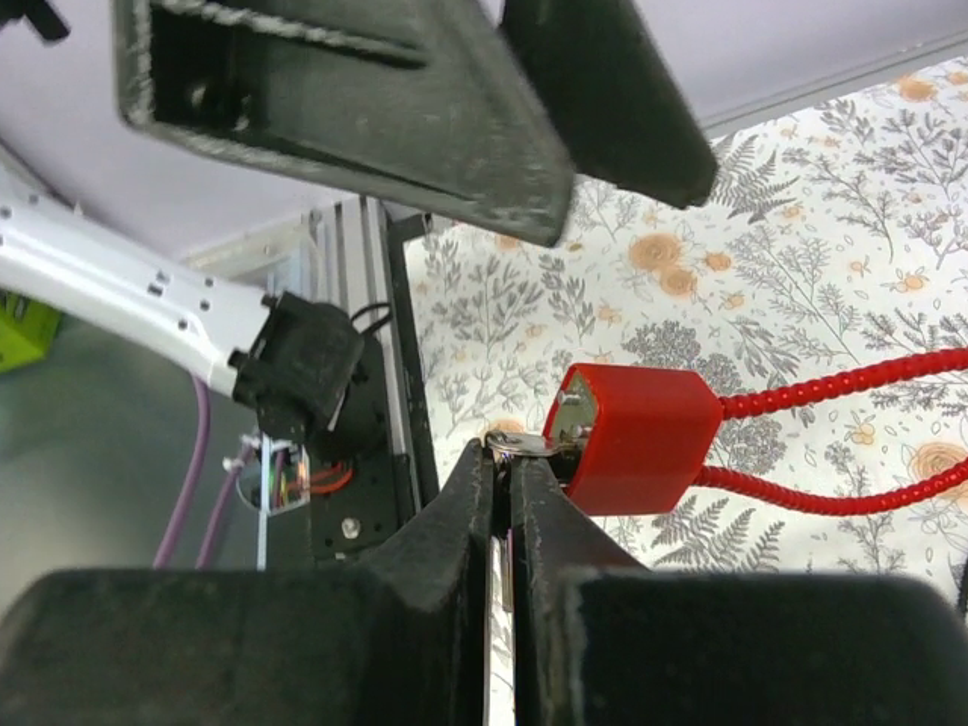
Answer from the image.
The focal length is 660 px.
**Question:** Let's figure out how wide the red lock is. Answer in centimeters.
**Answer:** 3.6 cm.

